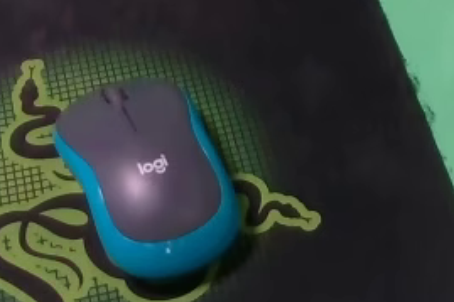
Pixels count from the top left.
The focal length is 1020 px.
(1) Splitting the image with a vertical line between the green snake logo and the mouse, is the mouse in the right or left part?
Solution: right
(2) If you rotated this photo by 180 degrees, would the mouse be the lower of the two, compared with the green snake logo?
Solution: yes
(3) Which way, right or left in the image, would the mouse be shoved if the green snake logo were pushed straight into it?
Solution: right
